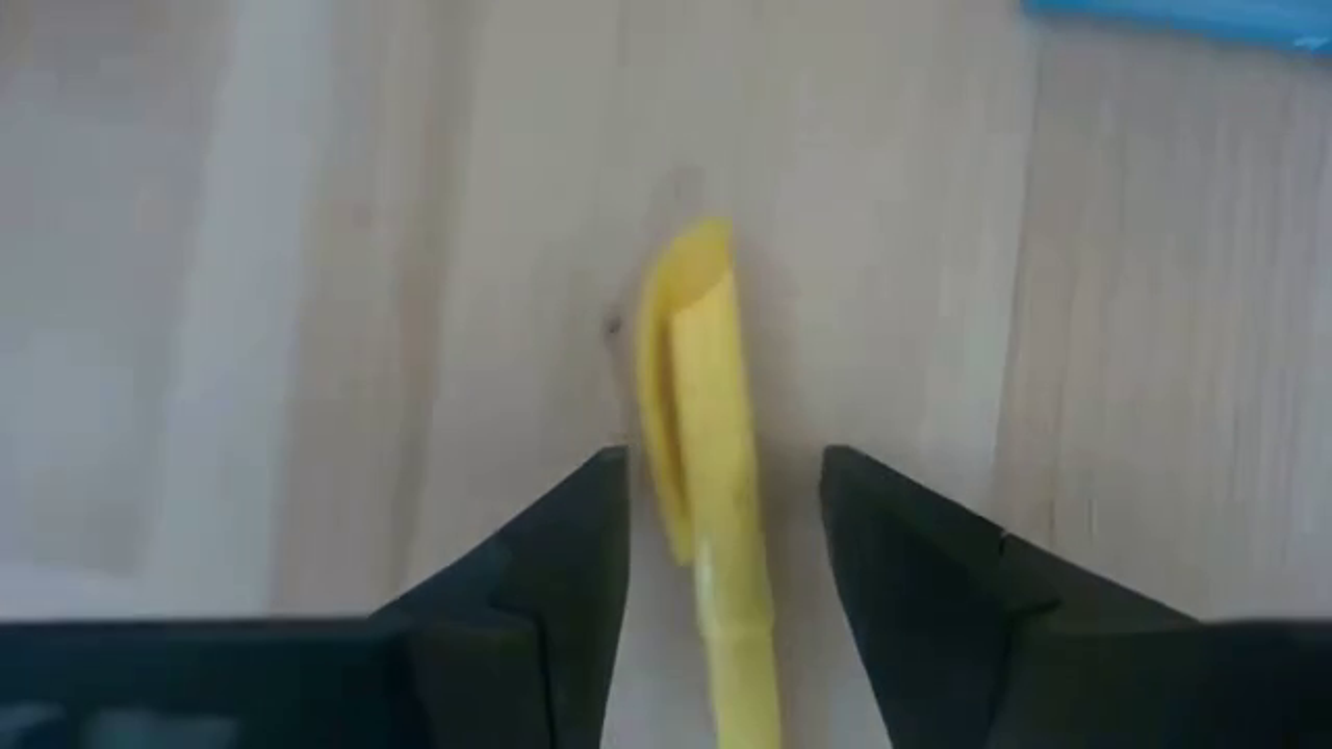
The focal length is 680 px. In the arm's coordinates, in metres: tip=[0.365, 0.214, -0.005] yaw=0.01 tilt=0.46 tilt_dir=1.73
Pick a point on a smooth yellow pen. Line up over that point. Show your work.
Smooth yellow pen: at (708, 479)
Spot straight below the gripper: (727, 488)
Error right in the picture ≈ -0.003 m
Error up in the picture ≈ 0.002 m
Picture right, in the arm's axes = (cos(yaw), sin(yaw)) = (cos(0.01), sin(0.01)) = (1.000, 0.010)
Picture up, in the arm's axes = (-sin(yaw), cos(yaw)) = (-0.010, 1.000)
Move = error right × picture right + error up × picture up = -0.003 × (1.000, 0.010) + 0.002 × (-0.010, 1.000) = (-0.003, 0.002) m
New position = tip + move = (0.365, 0.214) + (-0.003, 0.002) = (0.362, 0.216) m
Distance to move = √((-0.003)² + 0.002²) = 0.004 m
Lined up to begin with (within 0.02 m)? 0.004 < 0.02, so yes
